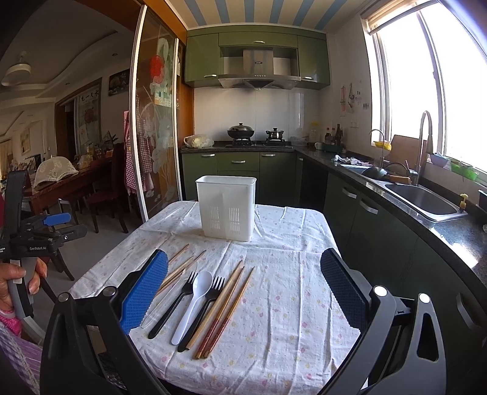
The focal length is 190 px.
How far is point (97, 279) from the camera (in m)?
0.307
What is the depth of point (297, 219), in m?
0.594
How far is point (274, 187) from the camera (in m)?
2.110
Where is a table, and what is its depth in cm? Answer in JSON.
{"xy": [289, 303], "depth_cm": 29.1}
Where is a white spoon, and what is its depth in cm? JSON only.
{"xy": [194, 299], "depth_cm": 29.6}
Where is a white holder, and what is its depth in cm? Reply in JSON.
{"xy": [226, 207], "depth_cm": 45.4}
